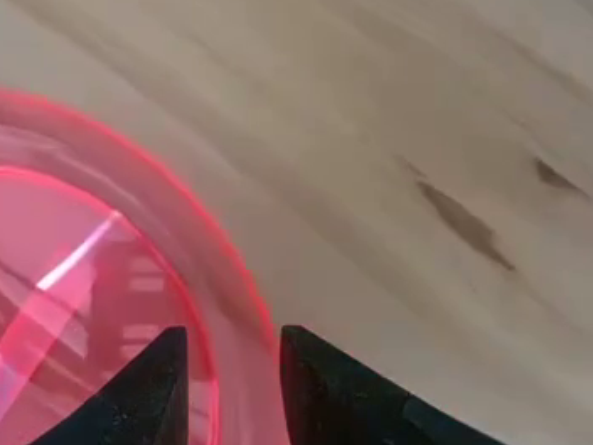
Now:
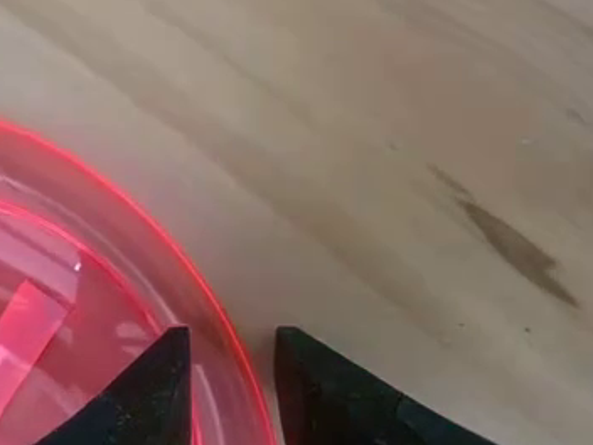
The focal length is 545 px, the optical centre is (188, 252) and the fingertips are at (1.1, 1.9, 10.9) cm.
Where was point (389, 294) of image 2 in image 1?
[363, 260]
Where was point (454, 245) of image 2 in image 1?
[414, 219]
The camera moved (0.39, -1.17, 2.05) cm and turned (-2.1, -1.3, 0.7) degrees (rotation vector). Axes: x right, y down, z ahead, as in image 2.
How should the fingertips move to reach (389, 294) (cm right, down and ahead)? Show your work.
Same point in image 1: (363, 260)
Lens distortion: small
Corrected for the turn = (363, 260) rotated by (2.1, 1.3, -0.7) degrees = (377, 238)
Disparity in y = 238 - 294 = -56 px
Pixels from centre = 238 - 252 = -14 px
Depth = (focal length · move down - pixels from centre · move ahead) / disparity = (545 · (-1.17) - (-14) · 2.05) / (-56) = (-637.65 - (-28.7)) / (-56) = -608.95 / (-56) = 10.9 cm
Right of the camera = (x - centre x) · depth / focal length = (389 - 188) · 10.9 / 545 = 4.0 cm
Down from the camera = (y - centre y) · depth / focal length = (294 - 252) · 10.9 / 545 = 0.8 cm
From the fingertips = (right, down, depth) - fingertips = (4.0, 0.8, 10.9) - (1.1, 1.9, 10.9) = (2.9, -1.1, 0.0) cm
Between the fingers? maybe
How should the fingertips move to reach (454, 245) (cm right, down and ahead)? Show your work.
Same point in image 1: (414, 219)
Lens distortion: small
Corrected for the turn = (414, 219) rotated by (2.1, 1.3, -0.7) degrees = (429, 196)
Disparity in y = 196 - 245 = -49 px
Pixels from centre = 196 - 252 = -56 px
Depth = (focal length · move down - pixels from centre · move ahead) / disparity = (545 · (-1.17) - (-56) · 2.05) / (-49) = (-637.65 - (-114.8)) / (-49) = -522.85 / (-49) = 10.7 cm
Right of the camera = (x - centre x) · depth / focal length = (454 - 188) · 10.7 / 545 = 5.2 cm
Down from the camera = (y - centre y) · depth / focal length = (245 - 252) · 10.7 / 545 = -0.1 cm
From the fingertips = (right, down, depth) - fingertips = (5.2, -0.1, 10.7) - (1.1, 1.9, 10.9) = (4.1, -2.0, -0.2) cm
Between the fingers? no
